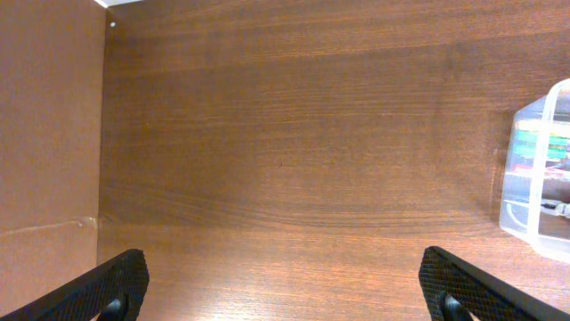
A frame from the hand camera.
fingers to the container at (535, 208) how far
Distance is 32.6 centimeters.

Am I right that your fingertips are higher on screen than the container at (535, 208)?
No.

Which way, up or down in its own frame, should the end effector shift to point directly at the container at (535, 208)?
You'd move down.

